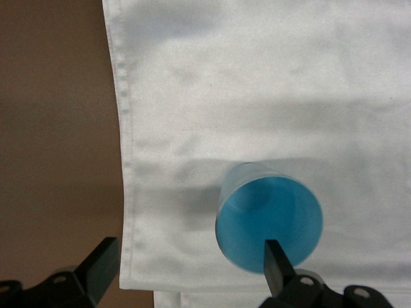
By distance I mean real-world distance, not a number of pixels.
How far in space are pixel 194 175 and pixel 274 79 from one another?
0.399 feet

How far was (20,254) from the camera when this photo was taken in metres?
0.27

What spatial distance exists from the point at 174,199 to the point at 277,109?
0.446 ft

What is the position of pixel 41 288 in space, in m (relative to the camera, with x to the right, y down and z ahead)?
(-0.068, 0.054, 0.101)

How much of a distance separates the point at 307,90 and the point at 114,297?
30.4 cm

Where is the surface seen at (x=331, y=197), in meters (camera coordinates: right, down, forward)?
(0.129, 0.042, 0.257)

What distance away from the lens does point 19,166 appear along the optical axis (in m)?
0.25

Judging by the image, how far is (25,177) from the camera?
0.840ft

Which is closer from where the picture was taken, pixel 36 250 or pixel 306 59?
pixel 306 59

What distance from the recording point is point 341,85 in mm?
238

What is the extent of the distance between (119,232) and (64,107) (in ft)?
0.46

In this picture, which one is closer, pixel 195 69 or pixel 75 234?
pixel 195 69

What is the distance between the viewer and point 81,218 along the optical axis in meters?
0.26

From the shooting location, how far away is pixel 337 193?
10.08 inches

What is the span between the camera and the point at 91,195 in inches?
10.22

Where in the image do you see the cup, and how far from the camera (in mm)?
[269, 224], 237 mm

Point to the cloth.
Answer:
[269,96]

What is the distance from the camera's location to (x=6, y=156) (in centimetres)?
25.2
